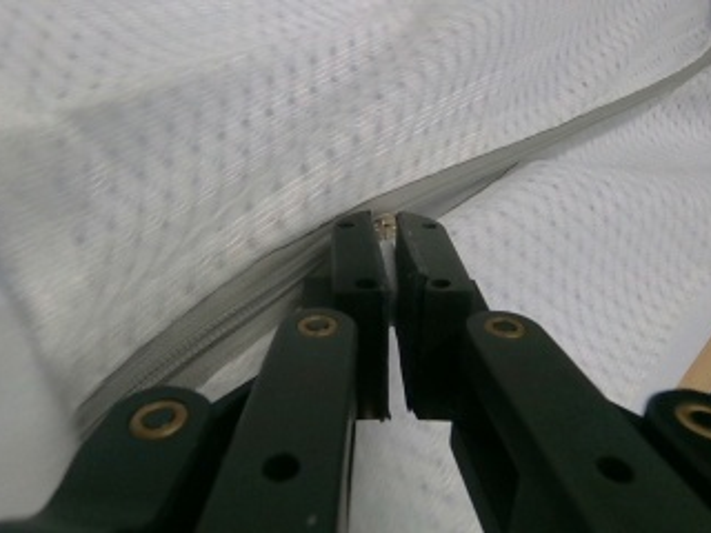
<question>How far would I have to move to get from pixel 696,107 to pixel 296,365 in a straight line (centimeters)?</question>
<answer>25.2 cm or so.</answer>
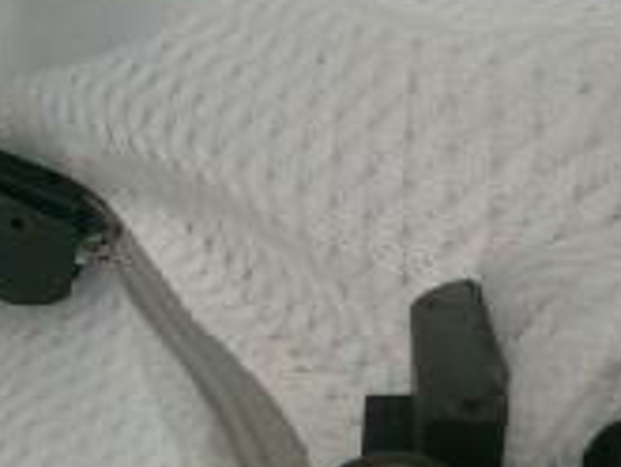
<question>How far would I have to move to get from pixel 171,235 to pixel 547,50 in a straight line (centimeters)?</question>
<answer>8.9 cm or so.</answer>
